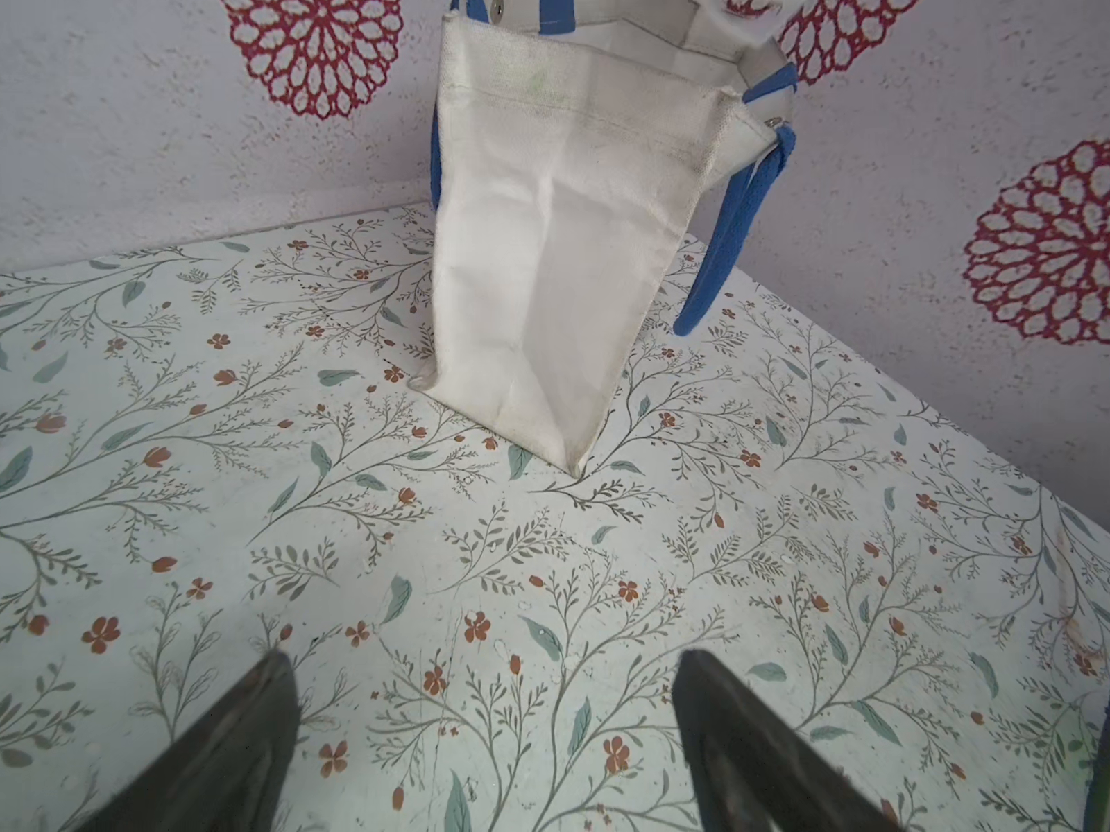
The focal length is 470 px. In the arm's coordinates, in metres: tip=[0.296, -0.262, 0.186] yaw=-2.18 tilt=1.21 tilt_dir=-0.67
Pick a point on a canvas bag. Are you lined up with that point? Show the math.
Canvas bag: at (585, 143)
Where the gripper would land, going straight down: (439, 782)
Gap right in the image ≈ 0.038 m
Gap up in the image ≈ 0.219 m
Image right, in the arm's axes = (cos(yaw), sin(yaw)) = (cos(-2.18), sin(-2.18)) = (-0.572, -0.820)
Image up, in the arm's axes = (-sin(yaw), cos(yaw)) = (0.820, -0.572)
Move = gap right × image right + gap up × image up = 0.038 × (-0.572, -0.820) + 0.219 × (0.820, -0.572) = (0.158, -0.156) m
Goal = tip + move = (0.296, -0.262) + (0.158, -0.156) = (0.454, -0.418) m
Distance to move = √(0.158² + (-0.156)²) = 0.222 m
Lined up (within 0.02 m)? 0.222 ≥ 0.02, so no
